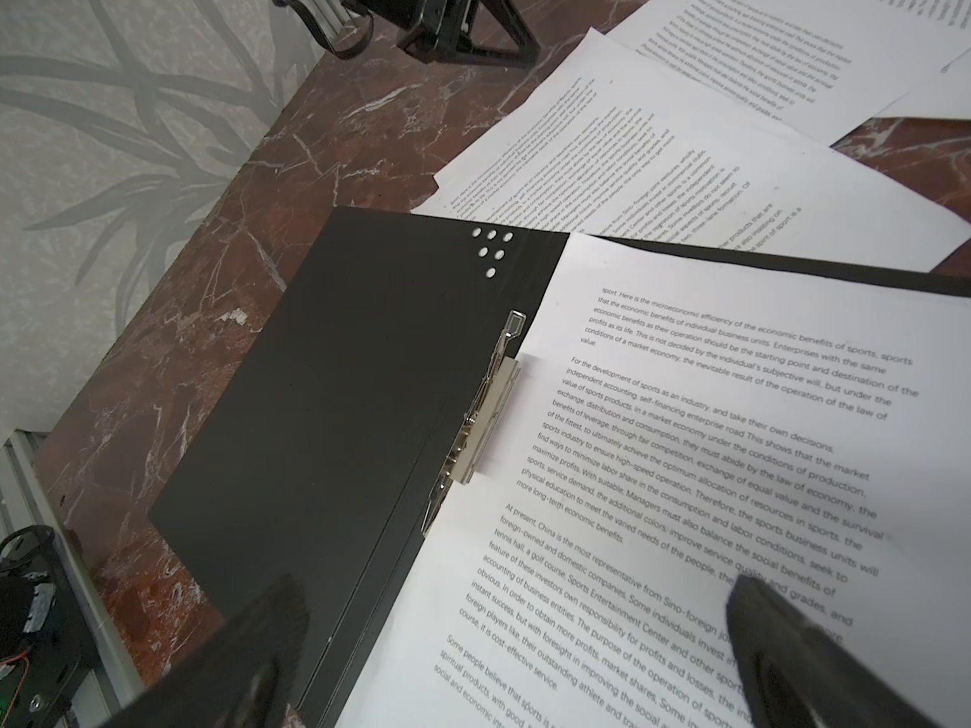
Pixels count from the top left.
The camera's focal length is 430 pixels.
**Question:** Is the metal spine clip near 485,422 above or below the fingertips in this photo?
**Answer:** Above.

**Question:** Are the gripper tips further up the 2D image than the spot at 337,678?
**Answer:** Yes.

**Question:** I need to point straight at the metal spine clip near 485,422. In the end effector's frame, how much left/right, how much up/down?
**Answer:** 0.012m left and 0.050m down.

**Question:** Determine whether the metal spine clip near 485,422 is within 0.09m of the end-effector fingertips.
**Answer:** No.

